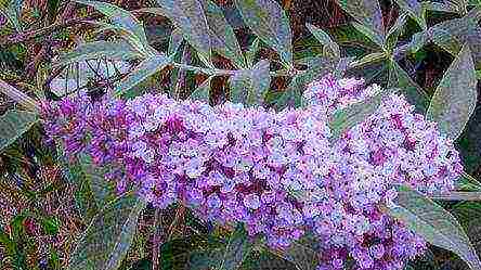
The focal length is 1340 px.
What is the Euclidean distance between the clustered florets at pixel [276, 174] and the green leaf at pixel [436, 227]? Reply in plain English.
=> Straight line: 7.4 centimeters.
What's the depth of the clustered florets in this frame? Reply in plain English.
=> Somewhere near 56.1 centimeters.
